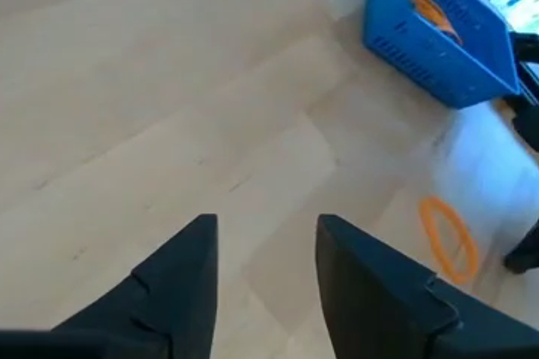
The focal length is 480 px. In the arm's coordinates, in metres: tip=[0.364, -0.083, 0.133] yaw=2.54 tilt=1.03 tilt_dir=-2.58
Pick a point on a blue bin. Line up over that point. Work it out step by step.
Blue bin: at (465, 73)
Spot straight below the gripper: (71, 337)
Offset right in the picture ≈ 0.299 m
Offset up in the picture ≈ 0.245 m
Picture right, in the arm's axes = (cos(yaw), sin(yaw)) = (cos(2.54), sin(2.54)) = (-0.824, 0.566)
Picture up, in the arm's axes = (-sin(yaw), cos(yaw)) = (-0.566, -0.824)
Move = offset right · picture right + offset up · picture up = 0.299 · (-0.824, 0.566) + 0.245 · (-0.566, -0.824) = (-0.385, -0.033) m
New position = tip + move = (0.364, -0.083) + (-0.385, -0.033) = (-0.021, -0.116) m
Length of the move = √((-0.385)² + (-0.033)²) = 0.386 m
Already lined up (within 0.02 m)? 0.386 ≥ 0.02, so no
